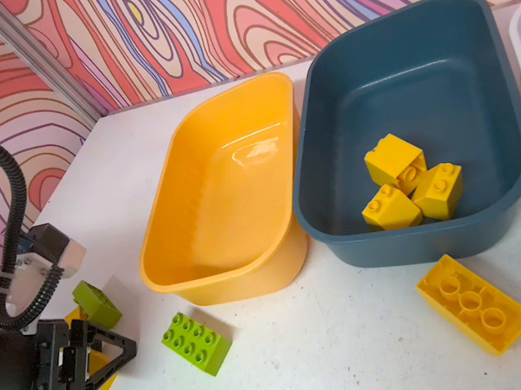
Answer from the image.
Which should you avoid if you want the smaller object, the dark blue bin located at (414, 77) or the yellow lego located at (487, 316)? the dark blue bin
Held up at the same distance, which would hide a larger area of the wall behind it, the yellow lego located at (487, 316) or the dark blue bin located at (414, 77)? the dark blue bin
